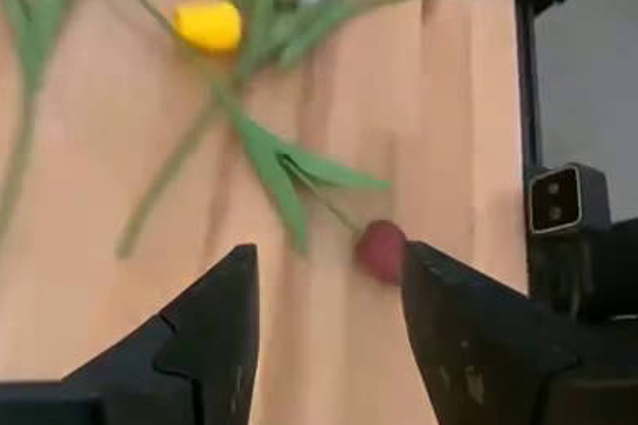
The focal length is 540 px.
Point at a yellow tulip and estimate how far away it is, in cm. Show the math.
Location: (209, 22)
Endpoints: (174, 26), (242, 26)
Size in pixels = 242 - 174 = 68 px
Physical size ≈ 4.4 cm
Distance = focal length × physical size / size in pixels = 540 × 4.4 / 68 = 34.9 cm
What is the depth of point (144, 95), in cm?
34.7
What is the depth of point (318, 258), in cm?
34.3
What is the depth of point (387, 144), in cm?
38.6
